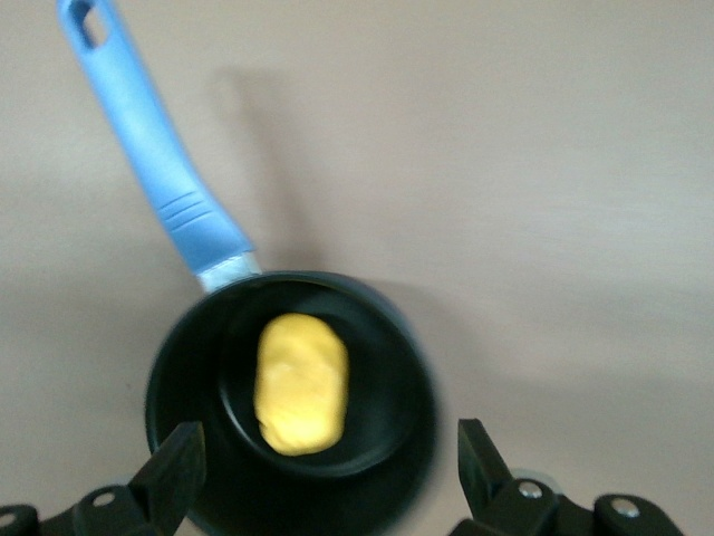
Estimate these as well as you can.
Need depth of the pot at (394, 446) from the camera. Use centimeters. I'd say 30.1 cm.
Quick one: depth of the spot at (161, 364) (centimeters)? About 24.4 cm.
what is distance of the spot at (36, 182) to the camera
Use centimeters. Approximately 33.6 cm.
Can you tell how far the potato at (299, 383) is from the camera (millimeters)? Depth: 274 mm.
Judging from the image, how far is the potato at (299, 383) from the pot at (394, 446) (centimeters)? Straight line: 8.5 cm.
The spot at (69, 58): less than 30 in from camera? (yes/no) Yes
